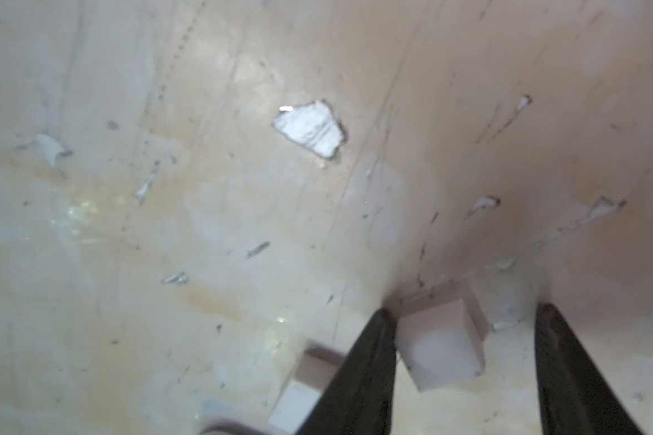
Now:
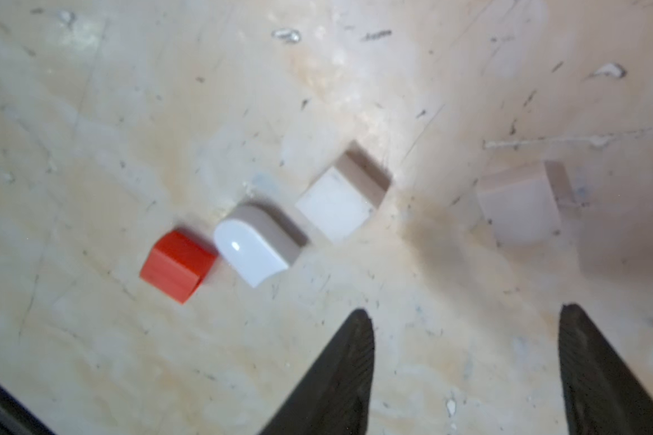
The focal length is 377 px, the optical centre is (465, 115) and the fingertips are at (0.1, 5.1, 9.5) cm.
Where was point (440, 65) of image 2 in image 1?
[326, 253]
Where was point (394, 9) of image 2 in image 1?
[262, 223]
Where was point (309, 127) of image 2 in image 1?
[233, 346]
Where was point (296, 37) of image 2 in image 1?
[185, 277]
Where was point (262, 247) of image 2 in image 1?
out of view
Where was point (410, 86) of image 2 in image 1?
[309, 280]
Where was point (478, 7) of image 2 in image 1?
[337, 195]
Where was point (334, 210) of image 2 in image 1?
[293, 407]
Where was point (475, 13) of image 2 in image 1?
[337, 200]
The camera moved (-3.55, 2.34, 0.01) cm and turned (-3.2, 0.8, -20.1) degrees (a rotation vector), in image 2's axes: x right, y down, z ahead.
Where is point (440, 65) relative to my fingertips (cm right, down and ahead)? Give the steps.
In image 1: (326, 253)
Lens distortion: small
With the camera's turn undone = (326, 253) rotated by (3.2, -0.8, 20.1) degrees = (287, 175)
Shift in x = 287 - 440 = -153 px
Pixels from centre = 287 - 465 = -178 px
Depth = (focal length · move right - pixels from centre · move ahead) / shift = (377 · (-3.55) - (-178) · 0.01) / (-153) = (-1338.35 - (-1.78)) / (-153) = -1336.57 / (-153) = 8.7 cm
Right of the camera = (x - centre x) · depth / focal length = (440 - 465) · 8.7 / 377 = -0.6 cm
Down from the camera = (y - centre y) · depth / focal length = (65 - 115) · 8.7 / 377 = -1.2 cm
From the fingertips = (right, down, depth) - fingertips = (-0.6, -1.2, 8.7) - (0.1, 5.1, 9.5) = (-0.7, -6.3, -0.8) cm
Between the fingers? no
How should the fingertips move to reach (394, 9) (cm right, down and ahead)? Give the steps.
In image 1: (262, 223)
Lens distortion: small
With the camera's turn undone = (262, 223) rotated by (3.2, -0.8, 20.1) degrees = (236, 125)
Shift in x = 236 - 394 = -158 px
Pixels from centre = 236 - 465 = -229 px
Depth = (focal length · move right - pixels from centre · move ahead) / shift = (377 · (-3.55) - (-229) · 0.01) / (-158) = (-1338.35 - (-2.29)) / (-158) = -1336.06 / (-158) = 8.5 cm
Right of the camera ≈ -1.6 cm
Down from the camera ≈ -2.2 cm
From the fingertips = (right, down, depth) - fingertips = (-1.6, -2.2, 8.5) - (0.1, 5.1, 9.5) = (-1.7, -7.3, -1.0) cm
Between the fingers? no
